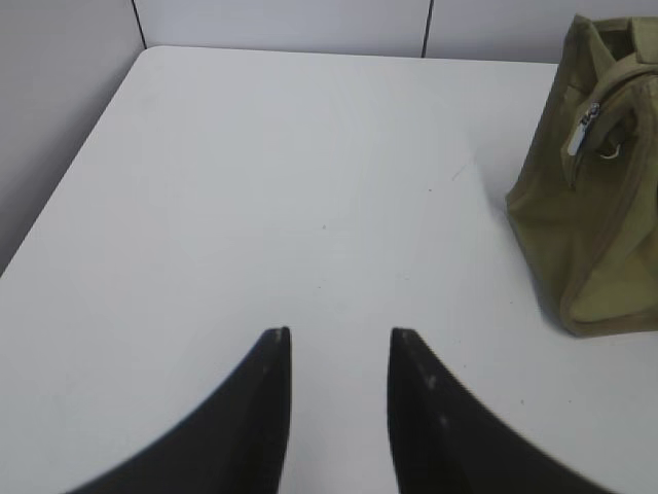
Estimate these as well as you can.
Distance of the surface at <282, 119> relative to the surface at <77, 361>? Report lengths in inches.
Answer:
12.8 in.
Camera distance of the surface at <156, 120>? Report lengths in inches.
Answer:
22.3 in.
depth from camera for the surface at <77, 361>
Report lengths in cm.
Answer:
36.6 cm.
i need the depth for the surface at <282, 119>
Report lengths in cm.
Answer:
57.1 cm.
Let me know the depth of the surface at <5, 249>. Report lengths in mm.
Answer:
481 mm.
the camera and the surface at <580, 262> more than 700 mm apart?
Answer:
Nope.
